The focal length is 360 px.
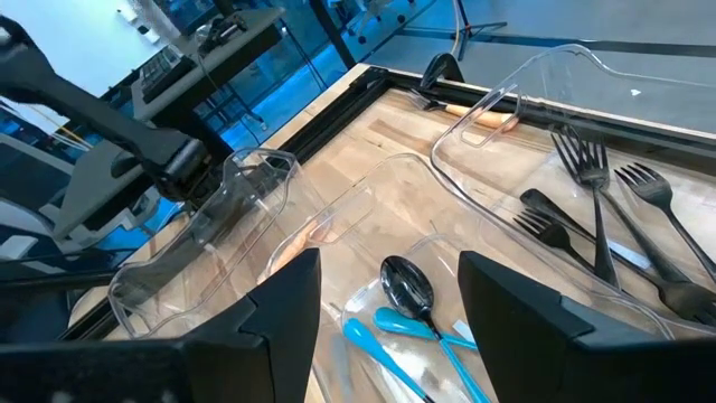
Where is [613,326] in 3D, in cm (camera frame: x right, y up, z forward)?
(4.4, -2.2, 6.3)

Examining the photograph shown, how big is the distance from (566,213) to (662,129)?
11.2 centimetres

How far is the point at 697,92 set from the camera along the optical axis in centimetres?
134.8

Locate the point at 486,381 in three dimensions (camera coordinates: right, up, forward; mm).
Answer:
(92, -137, 274)

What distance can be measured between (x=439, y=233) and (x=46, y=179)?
2.111 meters

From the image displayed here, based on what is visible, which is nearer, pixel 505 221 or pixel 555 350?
pixel 555 350

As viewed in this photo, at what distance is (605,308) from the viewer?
0.881 feet

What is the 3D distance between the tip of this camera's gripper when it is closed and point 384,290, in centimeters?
25.1

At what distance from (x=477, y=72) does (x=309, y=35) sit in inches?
64.92

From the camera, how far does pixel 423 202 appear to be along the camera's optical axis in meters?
0.433

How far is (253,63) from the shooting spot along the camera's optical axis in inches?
36.95

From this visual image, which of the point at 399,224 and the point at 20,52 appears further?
the point at 20,52

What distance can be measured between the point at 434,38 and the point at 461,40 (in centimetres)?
34.1

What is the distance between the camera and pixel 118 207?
35.20 inches

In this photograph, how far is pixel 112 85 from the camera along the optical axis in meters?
2.601

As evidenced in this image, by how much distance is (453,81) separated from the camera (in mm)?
579

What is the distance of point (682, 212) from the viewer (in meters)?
0.287

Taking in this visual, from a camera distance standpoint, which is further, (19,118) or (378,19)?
(378,19)

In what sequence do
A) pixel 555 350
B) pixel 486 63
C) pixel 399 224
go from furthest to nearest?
1. pixel 486 63
2. pixel 399 224
3. pixel 555 350

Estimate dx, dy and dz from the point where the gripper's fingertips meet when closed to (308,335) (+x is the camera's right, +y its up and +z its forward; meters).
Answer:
(-0.024, -0.013, -0.025)

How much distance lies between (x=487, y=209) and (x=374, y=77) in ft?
1.304

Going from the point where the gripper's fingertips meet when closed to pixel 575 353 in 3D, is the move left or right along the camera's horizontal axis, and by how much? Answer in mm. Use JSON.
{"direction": "right", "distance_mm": 23}

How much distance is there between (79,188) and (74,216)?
0.182 m

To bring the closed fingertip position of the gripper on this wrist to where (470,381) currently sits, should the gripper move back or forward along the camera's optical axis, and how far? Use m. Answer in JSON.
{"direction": "forward", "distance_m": 0.167}

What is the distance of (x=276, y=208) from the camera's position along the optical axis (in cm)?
57.8

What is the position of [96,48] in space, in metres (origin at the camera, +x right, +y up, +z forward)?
(-1.851, 1.052, 2.469)

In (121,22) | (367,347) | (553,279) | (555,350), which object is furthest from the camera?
(121,22)
